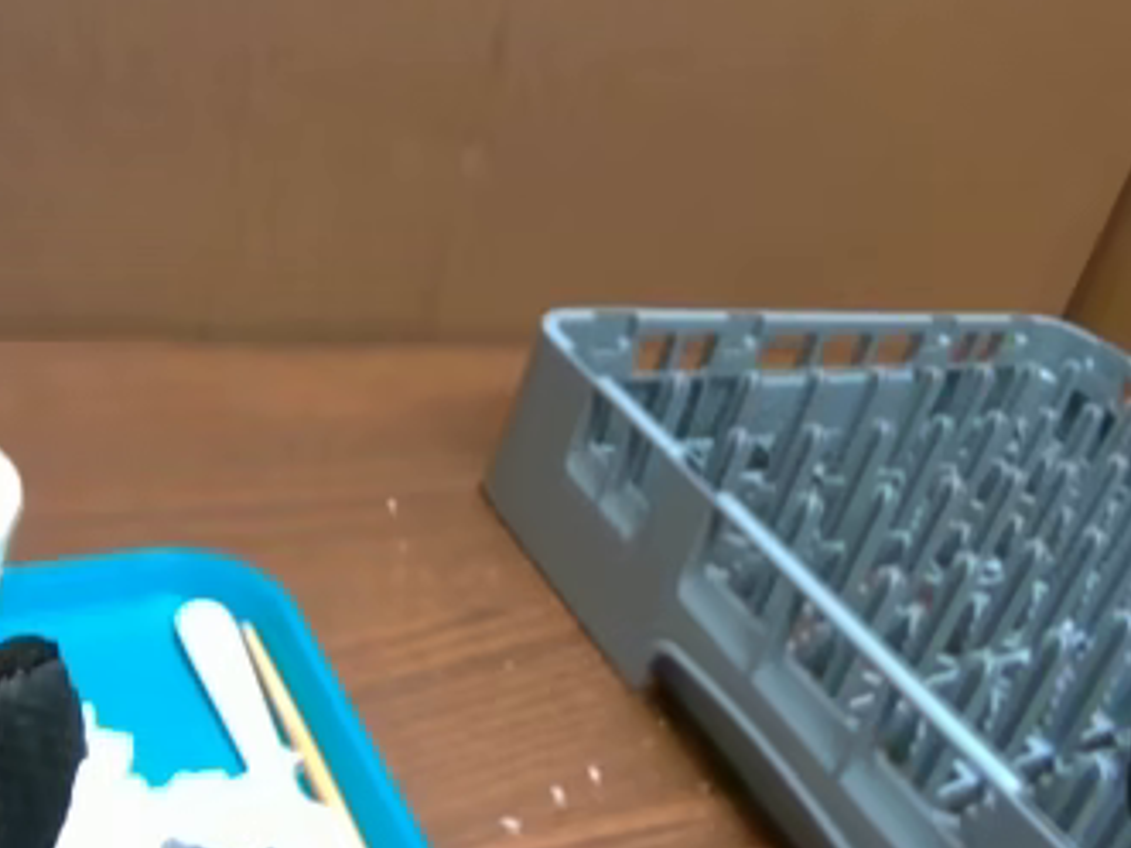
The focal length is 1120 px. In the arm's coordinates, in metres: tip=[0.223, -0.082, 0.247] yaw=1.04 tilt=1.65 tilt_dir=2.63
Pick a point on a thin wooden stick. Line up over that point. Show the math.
Thin wooden stick: at (257, 654)
Spot straight below the gripper: below the image
Error right in the image: about -0.066 m
Error up in the image: about 0.278 m
Image right, in the arm's axes = (cos(yaw), sin(yaw)) = (cos(1.04), sin(1.04)) = (0.506, 0.862)
Image up, in the arm's axes = (-sin(yaw), cos(yaw)) = (-0.862, 0.506)
Move = error right * image right + error up * image up = -0.066 * (0.506, 0.862) + 0.278 * (-0.862, 0.506) = (-0.273, 0.084) m
Target = tip + move = (0.223, -0.082) + (-0.273, 0.084) = (-0.050, 0.002) m
Length of the move = sqrt((-0.273)^2 + 0.084^2) = 0.286 m
Lined up before moving (within 0.02 m)? 0.286 >= 0.02, so no
